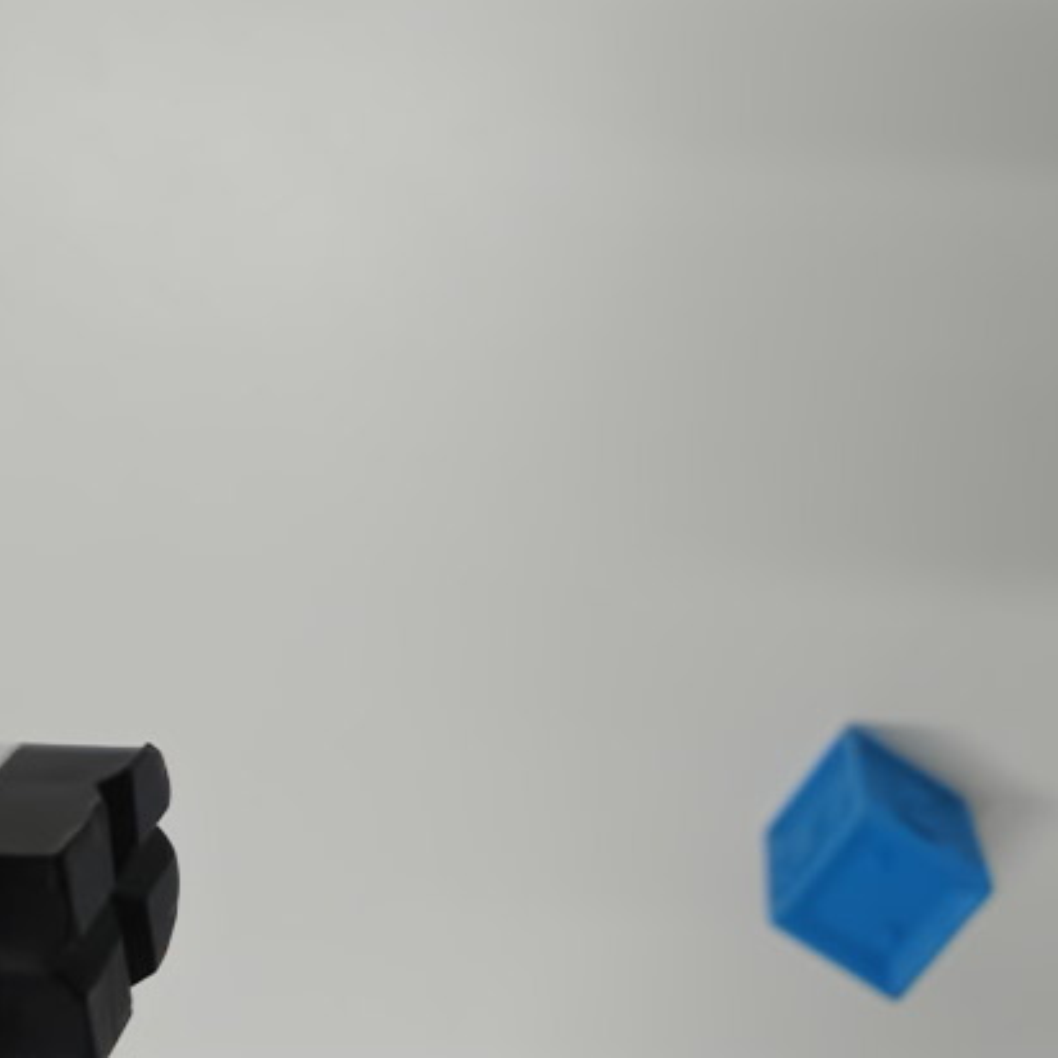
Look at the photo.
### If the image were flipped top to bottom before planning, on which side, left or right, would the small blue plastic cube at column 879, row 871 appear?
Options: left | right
right

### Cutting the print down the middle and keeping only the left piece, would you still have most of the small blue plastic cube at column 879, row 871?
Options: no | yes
no

